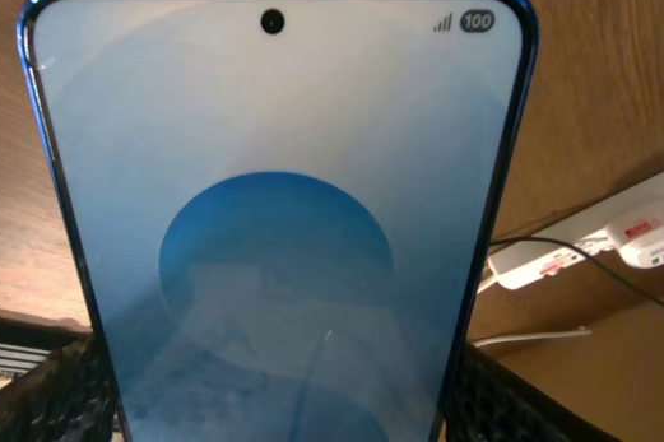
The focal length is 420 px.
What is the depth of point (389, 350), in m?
0.083
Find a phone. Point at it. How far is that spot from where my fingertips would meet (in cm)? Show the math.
Where the fingertips would meet: at (283, 359), depth ≈ 9.5 cm
Phone: at (279, 122), depth ≈ 6.4 cm
Ahead = object depth − fingertip depth = 6.4 − 9.5 = -3.1 cm
Right of the fingertips ≈ 0.0 cm
Down from the fingertips ≈ -4.8 cm
Straight-line distance = √(ahead² + right² + down²) = √((-3.1)² + 0.0² + (-4.8)²) = 5.7 cm
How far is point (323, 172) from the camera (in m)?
0.067
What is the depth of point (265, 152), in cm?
6.6
